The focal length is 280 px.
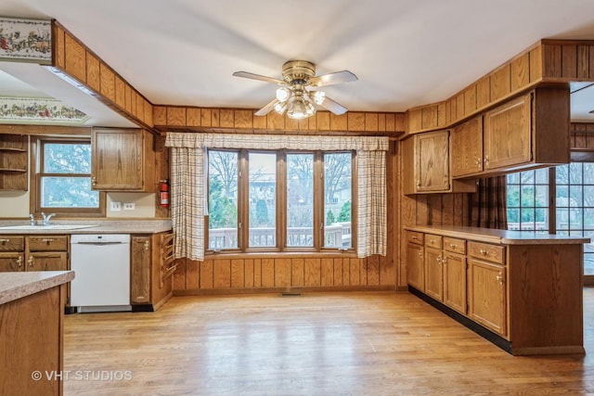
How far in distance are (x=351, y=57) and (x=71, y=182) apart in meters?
3.74

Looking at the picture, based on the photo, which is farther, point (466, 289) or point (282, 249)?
point (282, 249)

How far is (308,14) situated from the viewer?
5.81 ft

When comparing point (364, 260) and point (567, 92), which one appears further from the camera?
point (364, 260)

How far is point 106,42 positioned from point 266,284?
299 centimetres

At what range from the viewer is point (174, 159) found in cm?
352

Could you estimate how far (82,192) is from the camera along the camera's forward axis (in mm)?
3676

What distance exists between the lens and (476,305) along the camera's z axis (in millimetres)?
2572

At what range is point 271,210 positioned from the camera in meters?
3.89

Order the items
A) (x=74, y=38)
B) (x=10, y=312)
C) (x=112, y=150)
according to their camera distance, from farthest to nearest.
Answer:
(x=112, y=150)
(x=74, y=38)
(x=10, y=312)

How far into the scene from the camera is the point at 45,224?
3.46 m

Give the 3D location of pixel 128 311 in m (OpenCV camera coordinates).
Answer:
(-1.83, 1.23, 3.09)

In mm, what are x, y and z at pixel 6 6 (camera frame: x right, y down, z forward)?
(-1750, -1154, 1713)

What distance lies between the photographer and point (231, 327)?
2.69m

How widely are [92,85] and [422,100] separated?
127 inches

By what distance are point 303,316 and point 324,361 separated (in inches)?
32.5

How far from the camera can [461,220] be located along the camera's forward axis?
3807 millimetres

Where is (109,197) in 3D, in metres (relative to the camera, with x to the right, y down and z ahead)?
(-2.40, -0.01, 3.62)

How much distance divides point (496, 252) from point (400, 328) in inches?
42.6

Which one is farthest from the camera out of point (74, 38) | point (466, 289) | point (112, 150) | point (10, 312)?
point (112, 150)

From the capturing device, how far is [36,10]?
1753 millimetres

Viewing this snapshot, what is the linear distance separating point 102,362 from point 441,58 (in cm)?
355
